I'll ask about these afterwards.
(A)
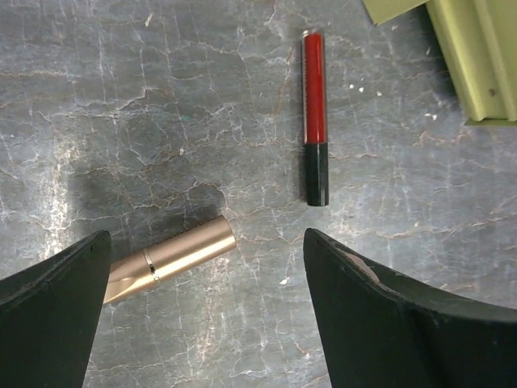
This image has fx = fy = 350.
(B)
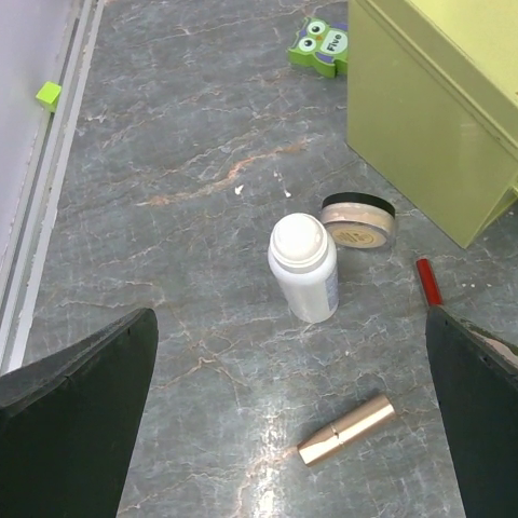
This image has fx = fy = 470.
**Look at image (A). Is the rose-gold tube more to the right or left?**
Left.

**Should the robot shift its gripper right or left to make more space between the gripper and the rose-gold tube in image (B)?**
Left.

